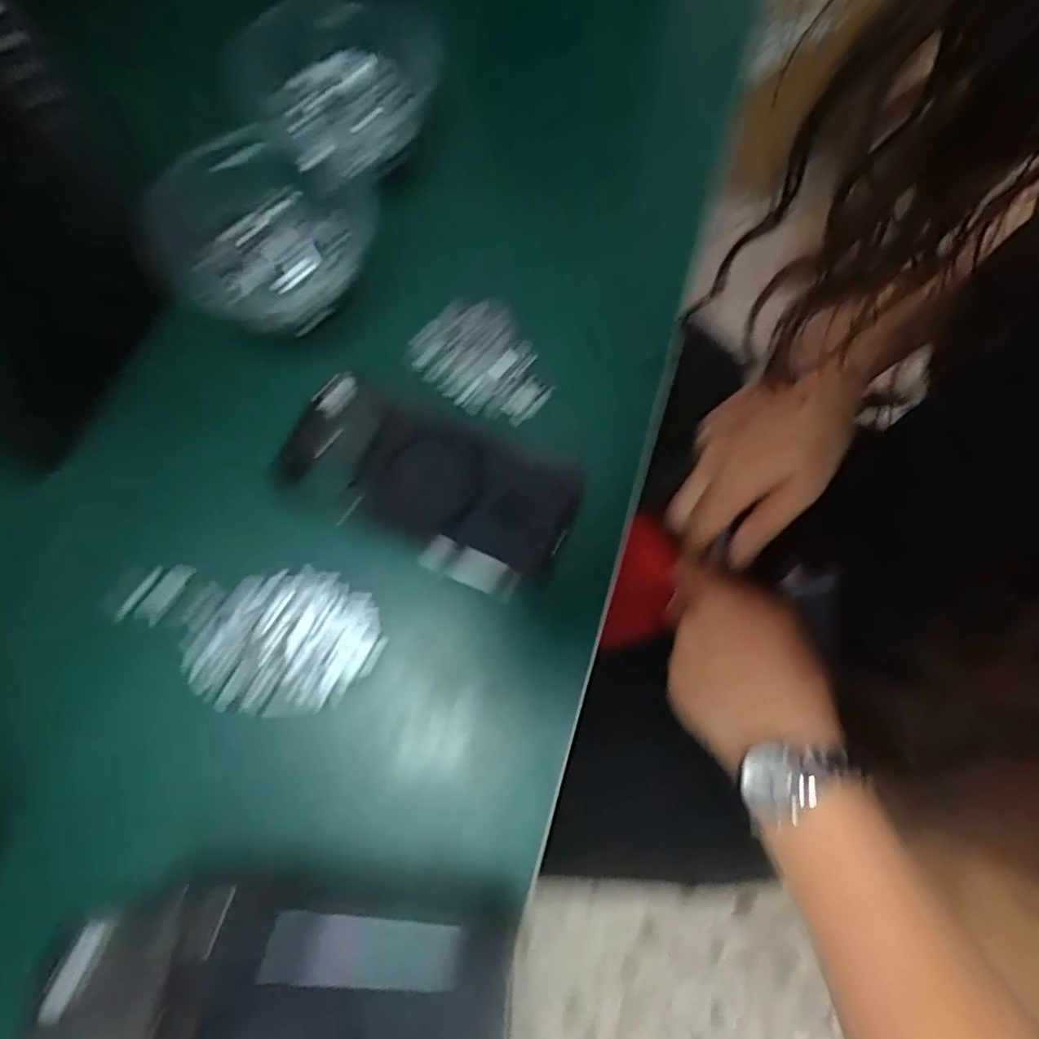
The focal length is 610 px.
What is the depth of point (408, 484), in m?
0.32
